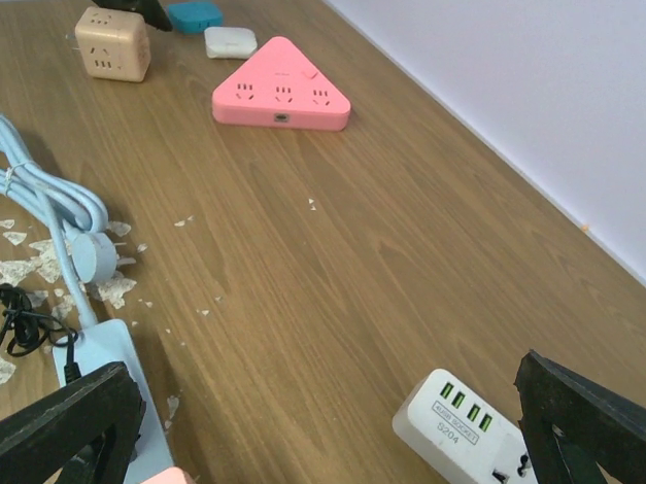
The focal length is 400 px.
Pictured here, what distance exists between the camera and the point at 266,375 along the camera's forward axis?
0.948 feet

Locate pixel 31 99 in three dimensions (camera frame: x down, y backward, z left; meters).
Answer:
(-0.148, -0.417, 0.302)

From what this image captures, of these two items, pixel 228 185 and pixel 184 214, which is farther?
pixel 228 185

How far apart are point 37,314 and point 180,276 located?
0.098m

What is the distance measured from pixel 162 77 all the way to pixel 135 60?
0.041 m

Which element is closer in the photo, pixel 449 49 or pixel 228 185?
pixel 228 185

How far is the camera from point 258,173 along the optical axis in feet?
1.342

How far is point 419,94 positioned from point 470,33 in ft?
0.308

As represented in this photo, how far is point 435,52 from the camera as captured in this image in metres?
0.559

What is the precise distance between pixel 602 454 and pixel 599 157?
0.461 meters

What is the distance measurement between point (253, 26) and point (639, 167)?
0.521 metres

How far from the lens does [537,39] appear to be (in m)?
0.439

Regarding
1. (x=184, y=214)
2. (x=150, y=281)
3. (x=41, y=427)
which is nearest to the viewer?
(x=41, y=427)

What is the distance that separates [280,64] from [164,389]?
0.361 meters

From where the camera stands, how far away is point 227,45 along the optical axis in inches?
20.18

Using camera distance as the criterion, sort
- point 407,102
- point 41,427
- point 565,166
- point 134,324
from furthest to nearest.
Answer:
point 407,102 → point 565,166 → point 134,324 → point 41,427

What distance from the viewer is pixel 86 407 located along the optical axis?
0.075 meters

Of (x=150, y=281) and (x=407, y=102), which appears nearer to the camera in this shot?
(x=150, y=281)

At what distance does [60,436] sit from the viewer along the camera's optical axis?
0.068m

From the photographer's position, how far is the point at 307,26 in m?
0.619

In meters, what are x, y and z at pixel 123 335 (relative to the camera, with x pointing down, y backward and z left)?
(0.061, -0.261, 0.130)

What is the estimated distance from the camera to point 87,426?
0.245 feet

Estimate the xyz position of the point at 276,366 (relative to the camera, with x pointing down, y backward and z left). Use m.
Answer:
(0.091, -0.294, 0.034)
